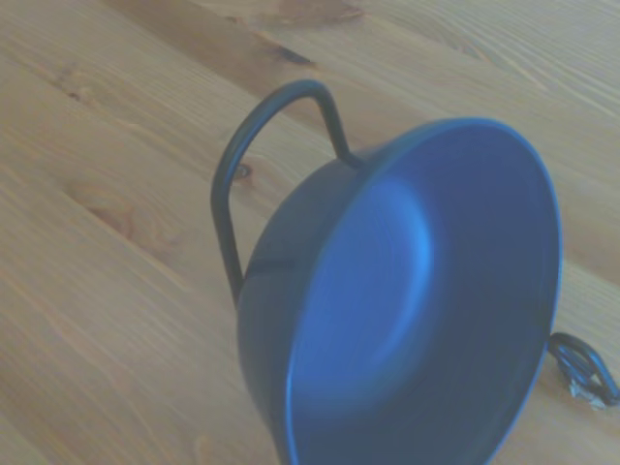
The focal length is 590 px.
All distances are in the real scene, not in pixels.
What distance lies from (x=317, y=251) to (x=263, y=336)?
29 millimetres

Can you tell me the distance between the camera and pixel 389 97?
0.31 m

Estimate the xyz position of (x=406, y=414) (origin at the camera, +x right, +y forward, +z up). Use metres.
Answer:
(0.037, 0.225, -0.067)

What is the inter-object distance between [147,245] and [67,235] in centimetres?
4.2

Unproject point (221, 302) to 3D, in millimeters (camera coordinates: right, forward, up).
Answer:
(-39, 270, -30)

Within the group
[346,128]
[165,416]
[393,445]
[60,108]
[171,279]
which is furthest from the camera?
[60,108]

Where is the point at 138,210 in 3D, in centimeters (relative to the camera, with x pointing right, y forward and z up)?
(-8.5, 29.8, 1.2)

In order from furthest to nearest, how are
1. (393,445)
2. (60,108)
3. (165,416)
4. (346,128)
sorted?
(60,108) → (346,128) → (165,416) → (393,445)

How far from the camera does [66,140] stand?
0.32 metres

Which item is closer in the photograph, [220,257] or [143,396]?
[143,396]

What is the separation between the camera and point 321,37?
1.112 feet

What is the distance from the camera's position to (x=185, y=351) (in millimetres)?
261

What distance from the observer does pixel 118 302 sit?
0.28 metres

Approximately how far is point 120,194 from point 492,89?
0.20 m

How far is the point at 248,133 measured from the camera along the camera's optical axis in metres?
0.14

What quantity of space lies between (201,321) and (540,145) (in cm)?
18.1

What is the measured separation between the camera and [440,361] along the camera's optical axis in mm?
233

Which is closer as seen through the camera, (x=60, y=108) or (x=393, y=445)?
(x=393, y=445)

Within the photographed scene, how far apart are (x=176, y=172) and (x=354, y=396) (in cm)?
14.9

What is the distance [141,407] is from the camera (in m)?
0.25

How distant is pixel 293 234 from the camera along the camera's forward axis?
0.510ft

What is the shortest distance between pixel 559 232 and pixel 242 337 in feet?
0.39

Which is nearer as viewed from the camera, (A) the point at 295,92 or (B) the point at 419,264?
(A) the point at 295,92
